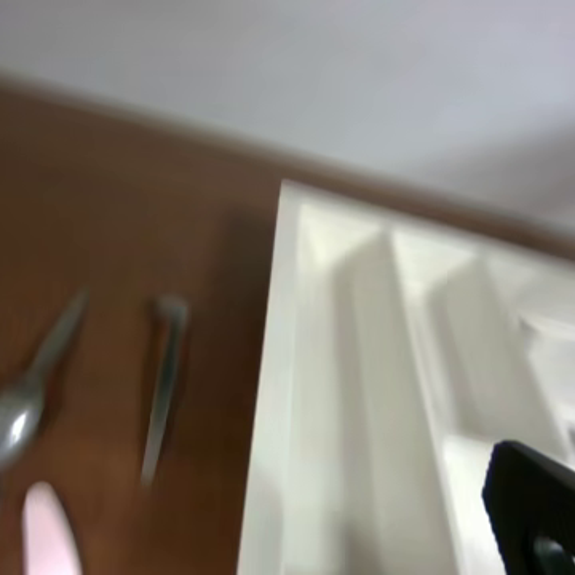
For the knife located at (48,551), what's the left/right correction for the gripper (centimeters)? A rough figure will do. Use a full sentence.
The side-to-side move that centers the gripper on the knife located at (48,551) is 8 centimetres left.

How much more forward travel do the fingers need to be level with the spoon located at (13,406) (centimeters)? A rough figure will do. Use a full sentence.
The spoon located at (13,406) lies ahead of the gripper tips, along the gripper axis, by 13 centimetres.

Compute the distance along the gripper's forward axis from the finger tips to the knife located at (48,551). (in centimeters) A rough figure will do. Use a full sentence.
The along-axis distance from the fingertips to the knife located at (48,551) works out to 8 centimetres.

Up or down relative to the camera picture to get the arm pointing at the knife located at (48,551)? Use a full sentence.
For the jaws to point directly at the knife located at (48,551), the camera frame direction is down.

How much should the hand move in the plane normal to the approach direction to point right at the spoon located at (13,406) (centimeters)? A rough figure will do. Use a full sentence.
The alignment correction needed for the spoon located at (13,406) in gripper coordinates is 11 centimetres left and 9 centimetres down.

